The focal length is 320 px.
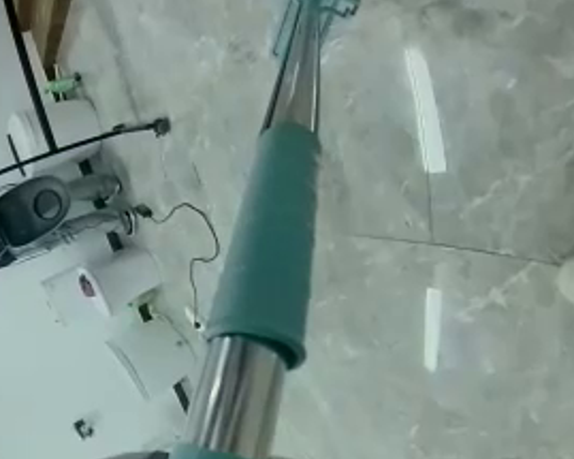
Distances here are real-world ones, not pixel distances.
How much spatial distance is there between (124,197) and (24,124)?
73.1 centimetres

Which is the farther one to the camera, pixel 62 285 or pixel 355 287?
pixel 62 285

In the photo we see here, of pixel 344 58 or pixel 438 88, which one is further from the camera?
pixel 344 58

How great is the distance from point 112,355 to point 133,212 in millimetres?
1275

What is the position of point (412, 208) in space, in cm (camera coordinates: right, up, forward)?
(24.0, 4.4, 62.7)

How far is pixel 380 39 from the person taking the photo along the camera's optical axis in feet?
1.807

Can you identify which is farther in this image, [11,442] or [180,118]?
[11,442]

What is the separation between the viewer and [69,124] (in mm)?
1580

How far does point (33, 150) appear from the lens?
139.8cm

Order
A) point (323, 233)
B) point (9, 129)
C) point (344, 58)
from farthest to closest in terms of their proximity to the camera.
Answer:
point (9, 129), point (323, 233), point (344, 58)

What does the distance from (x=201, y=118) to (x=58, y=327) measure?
202.3 centimetres

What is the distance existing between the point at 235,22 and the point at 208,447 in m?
0.893

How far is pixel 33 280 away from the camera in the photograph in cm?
182.0

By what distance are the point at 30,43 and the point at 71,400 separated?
2880 mm

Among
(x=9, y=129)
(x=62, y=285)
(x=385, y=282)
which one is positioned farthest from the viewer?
(x=62, y=285)

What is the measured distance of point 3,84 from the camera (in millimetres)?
1718

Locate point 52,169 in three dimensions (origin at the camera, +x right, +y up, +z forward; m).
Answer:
(-1.409, 0.431, 1.669)

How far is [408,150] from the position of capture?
0.595m

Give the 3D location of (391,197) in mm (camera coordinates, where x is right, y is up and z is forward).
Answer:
(206, 65, 653)

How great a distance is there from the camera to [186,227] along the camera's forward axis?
138.6 cm

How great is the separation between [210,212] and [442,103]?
2.815ft

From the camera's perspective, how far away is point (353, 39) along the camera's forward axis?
58.4cm

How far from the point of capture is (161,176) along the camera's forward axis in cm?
137.9
